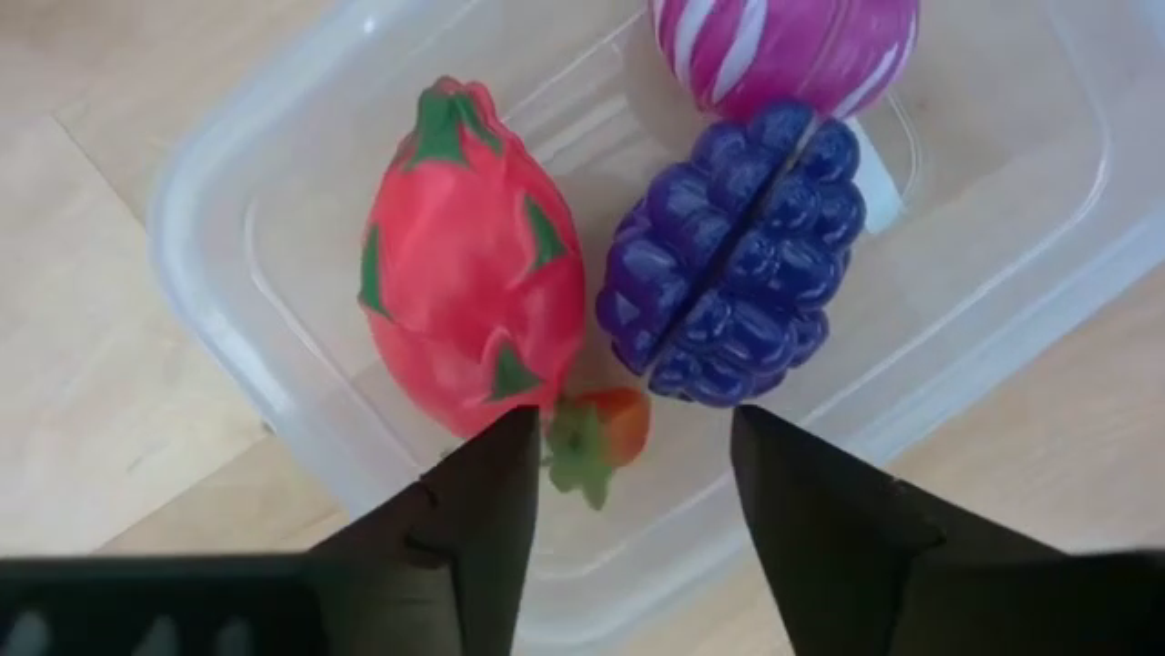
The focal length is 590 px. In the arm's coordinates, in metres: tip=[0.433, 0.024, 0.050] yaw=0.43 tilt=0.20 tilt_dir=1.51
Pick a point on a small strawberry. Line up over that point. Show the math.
Small strawberry: pixel (601, 434)
Going straight down, the gripper lands at: (609, 374)
Offset right in the image: about -0.004 m
Offset up in the image: about -0.013 m
Image right, in the arm's axes = (cos(yaw), sin(yaw)) = (cos(0.43), sin(0.43)) = (0.909, 0.417)
Image up, in the arm's axes = (-sin(yaw), cos(yaw)) = (-0.417, 0.909)
Move = offset right * image right + offset up * image up = -0.004 * (0.909, 0.417) + (-0.013) * (-0.417, 0.909) = (0.002, -0.013) m
Goal = tip + move = (0.433, 0.024) + (0.002, -0.013) = (0.435, 0.011) m
Distance to move = sqrt(0.002^2 + (-0.013)^2) = 0.013 m
Lined up before moving (within 0.02 m)? 0.013 < 0.02, so yes
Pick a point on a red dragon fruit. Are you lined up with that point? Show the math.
Red dragon fruit: pixel (470, 274)
Going straight down, the gripper lands at: (609, 374)
Offset right in the image: about -0.031 m
Offset up in the image: about 0.031 m
Image right, in the arm's axes = (cos(yaw), sin(yaw)) = (cos(0.43), sin(0.43)) = (0.909, 0.417)
Image up, in the arm's axes = (-sin(yaw), cos(yaw)) = (-0.417, 0.909)
Move = offset right * image right + offset up * image up = -0.031 * (0.909, 0.417) + 0.031 * (-0.417, 0.909) = (-0.041, 0.015) m
Goal = tip + move = (0.433, 0.024) + (-0.041, 0.015) = (0.392, 0.039) m
Distance to move = sqrt((-0.041)^2 + 0.015^2) = 0.044 m
Lined up (within 0.02 m)? 0.044 >= 0.02, so no
